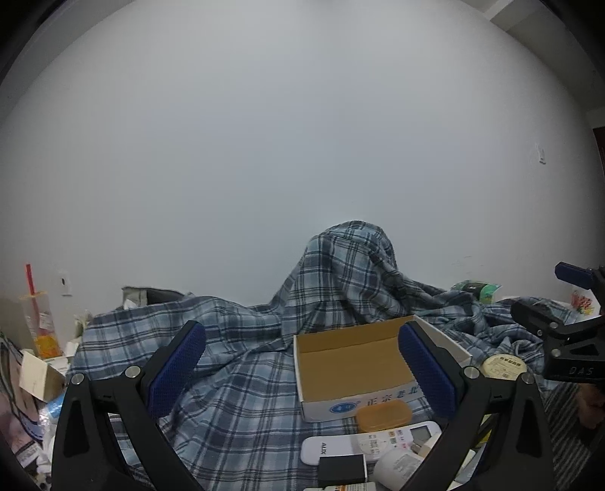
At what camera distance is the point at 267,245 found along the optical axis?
21.61 inches

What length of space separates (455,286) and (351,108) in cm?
55.6

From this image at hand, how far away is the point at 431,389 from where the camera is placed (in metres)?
0.068

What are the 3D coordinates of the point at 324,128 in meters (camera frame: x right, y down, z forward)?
(0.056, -0.325, 0.532)

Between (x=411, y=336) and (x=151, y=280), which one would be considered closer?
(x=411, y=336)

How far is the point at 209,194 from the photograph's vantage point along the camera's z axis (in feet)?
1.732

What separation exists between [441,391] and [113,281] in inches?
30.44

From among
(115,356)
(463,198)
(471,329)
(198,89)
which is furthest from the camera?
(463,198)

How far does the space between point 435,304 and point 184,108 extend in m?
0.799

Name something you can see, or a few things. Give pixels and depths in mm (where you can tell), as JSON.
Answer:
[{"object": "small black block", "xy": [342, 466]}, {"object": "white remote", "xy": [373, 442], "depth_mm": 167}, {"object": "orange case", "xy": [384, 413], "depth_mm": 209}]

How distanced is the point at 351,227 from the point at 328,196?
0.136 meters

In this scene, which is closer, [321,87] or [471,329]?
[471,329]

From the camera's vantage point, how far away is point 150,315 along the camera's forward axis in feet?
1.118

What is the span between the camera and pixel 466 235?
23.10 inches

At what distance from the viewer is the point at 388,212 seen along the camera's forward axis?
56.3cm

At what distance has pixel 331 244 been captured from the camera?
412 millimetres

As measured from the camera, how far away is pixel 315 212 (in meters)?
0.550

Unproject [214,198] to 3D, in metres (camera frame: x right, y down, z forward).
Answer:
(-0.216, -0.138, 0.530)
